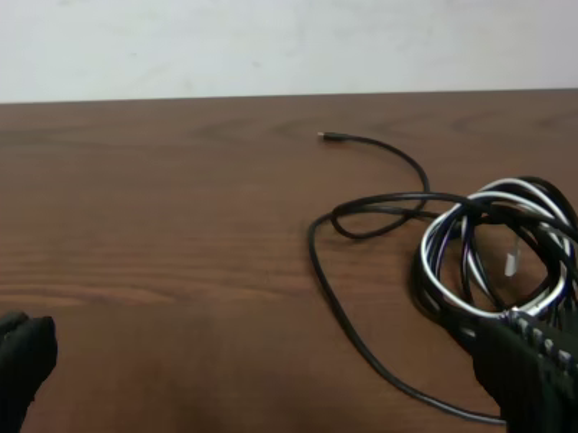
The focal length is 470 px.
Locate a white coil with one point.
<479, 253>
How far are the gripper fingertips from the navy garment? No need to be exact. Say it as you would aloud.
no navy garment visible
